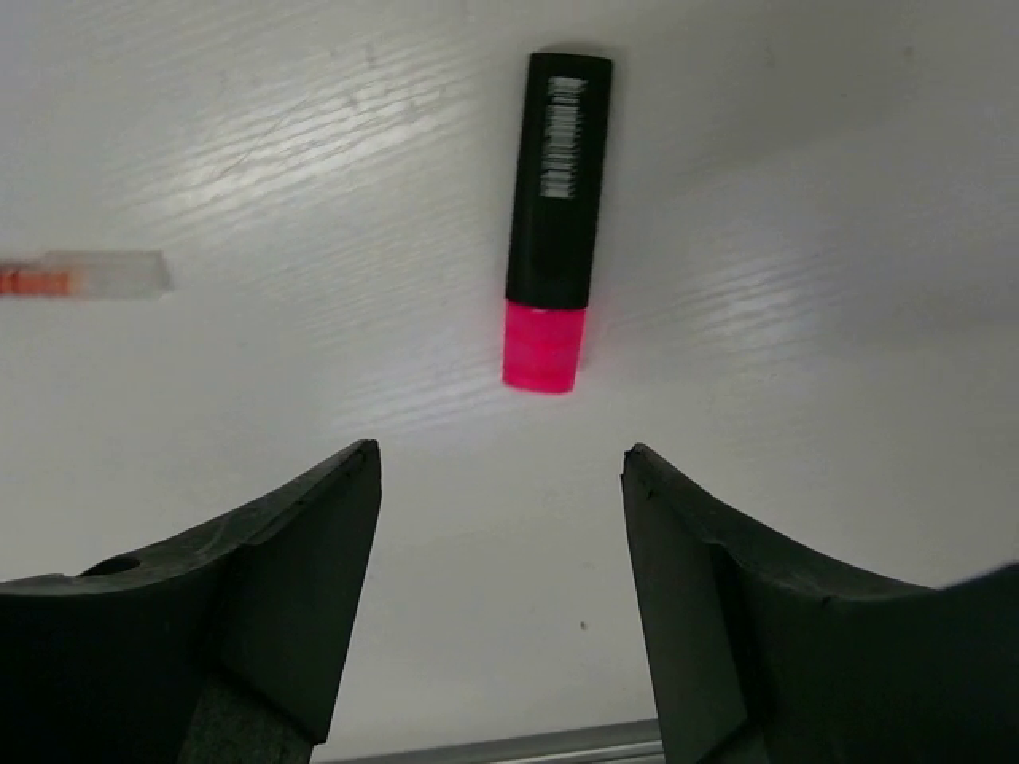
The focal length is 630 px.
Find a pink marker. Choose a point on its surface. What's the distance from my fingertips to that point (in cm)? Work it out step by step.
Where the fingertips would meet: pixel (498, 458), depth ≈ 14.9 cm
Pink marker: pixel (561, 163), depth ≈ 17.9 cm
Ahead = object depth - fingertip depth = 17.9 - 14.9 = 3.0 cm
Right of the fingertips ≈ 1.7 cm
Down from the fingertips ≈ -8.1 cm
Straight-line distance = √(ahead² + right² + down²) = √(3.0² + 1.7² + (-8.1)²) = 8.8 cm
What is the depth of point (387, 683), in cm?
32.8
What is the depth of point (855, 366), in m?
0.219
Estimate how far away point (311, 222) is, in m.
0.205
